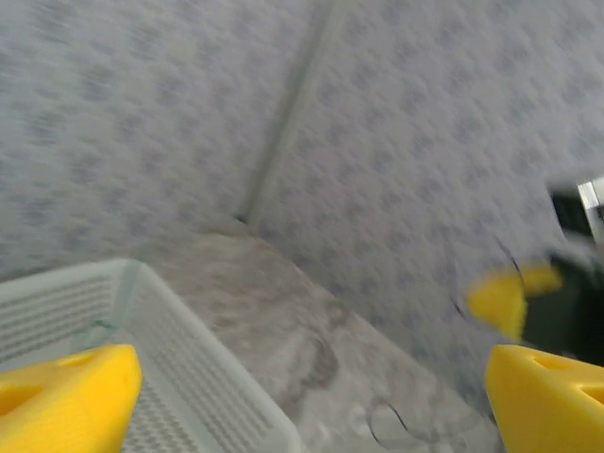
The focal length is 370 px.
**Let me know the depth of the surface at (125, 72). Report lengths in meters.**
around 0.508 m

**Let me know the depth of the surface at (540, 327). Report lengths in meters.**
around 0.250 m

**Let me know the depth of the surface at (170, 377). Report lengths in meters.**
around 0.479 m

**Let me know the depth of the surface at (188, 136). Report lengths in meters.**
around 0.669 m

